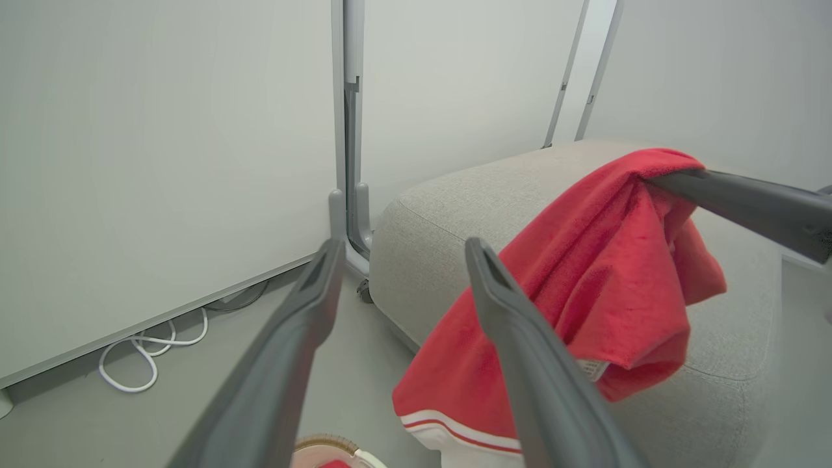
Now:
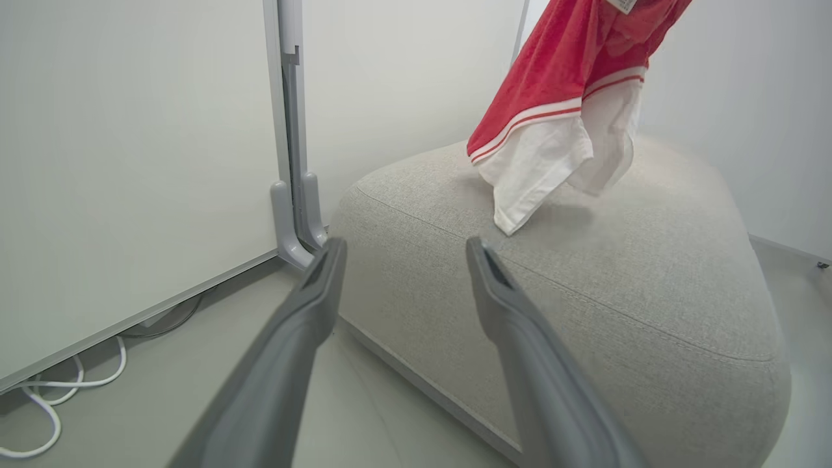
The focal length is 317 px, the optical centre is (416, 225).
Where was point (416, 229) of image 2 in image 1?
[444, 239]
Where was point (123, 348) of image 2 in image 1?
[206, 318]
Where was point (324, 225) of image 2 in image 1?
[371, 229]
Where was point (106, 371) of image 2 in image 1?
[193, 334]
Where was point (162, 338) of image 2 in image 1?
[235, 314]
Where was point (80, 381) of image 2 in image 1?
[173, 340]
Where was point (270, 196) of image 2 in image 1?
[327, 202]
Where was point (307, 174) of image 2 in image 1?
[360, 184]
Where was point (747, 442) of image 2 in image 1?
[715, 451]
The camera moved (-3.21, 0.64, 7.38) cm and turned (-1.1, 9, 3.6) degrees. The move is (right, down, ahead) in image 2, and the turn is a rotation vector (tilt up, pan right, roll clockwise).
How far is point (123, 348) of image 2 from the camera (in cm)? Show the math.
In image 1: (206, 318)
Lens distortion: too large to triangulate
Depth ≈ 54.5 cm
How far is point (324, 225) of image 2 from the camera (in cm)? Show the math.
In image 1: (371, 229)
Lens distortion: small
Corrected for the turn = (371, 229) rotated by (1.1, -9, -3.6) degrees = (319, 227)
Shift in x = 319 - 324 = -5 px, too small to triangulate
Depth ≈ 84.6 cm
